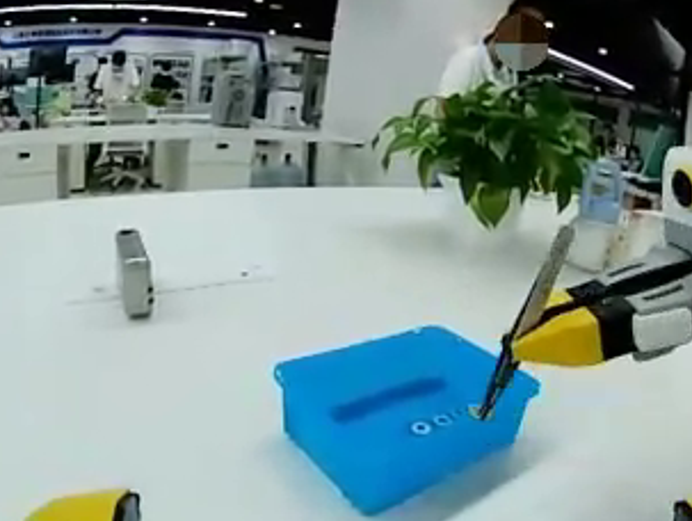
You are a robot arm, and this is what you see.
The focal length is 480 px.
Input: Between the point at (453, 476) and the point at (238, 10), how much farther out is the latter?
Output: Roughly 514.5 cm.
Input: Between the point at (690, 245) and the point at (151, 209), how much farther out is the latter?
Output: Roughly 70.7 cm.
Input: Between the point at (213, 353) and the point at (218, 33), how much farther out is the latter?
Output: Roughly 507.3 cm.
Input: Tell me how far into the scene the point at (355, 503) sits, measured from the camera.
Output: Roughly 27.0 cm.
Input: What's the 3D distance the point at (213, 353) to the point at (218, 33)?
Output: Roughly 607.7 cm.
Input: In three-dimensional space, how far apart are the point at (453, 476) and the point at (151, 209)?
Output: Roughly 82.7 cm.
